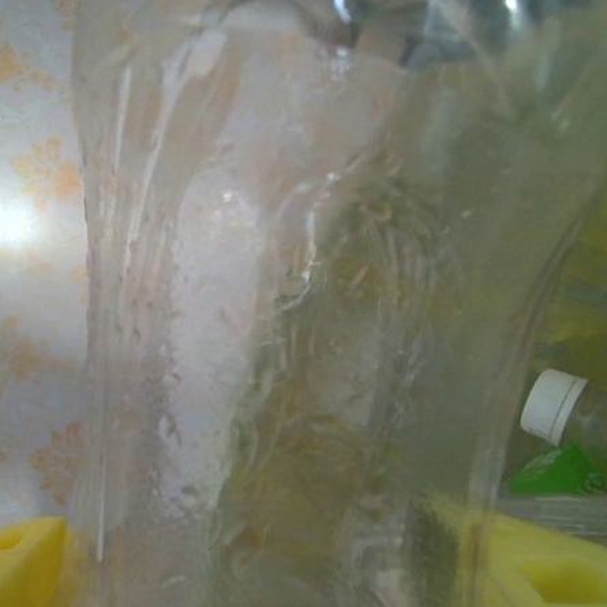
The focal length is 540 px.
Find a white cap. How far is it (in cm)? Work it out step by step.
Pixel: (557, 389)
Endpoints: (536, 436), (565, 373)
Size in pixels = sqrt((565 - 536)^2 + (436 - 373)^2) = 69 px
True size: about 2.9 cm
Distance = focal length * true size / size in pixels = 540 * 2.9 / 69 = 22.7 cm
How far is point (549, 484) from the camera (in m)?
0.232
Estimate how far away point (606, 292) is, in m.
0.202
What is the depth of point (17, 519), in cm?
38.2
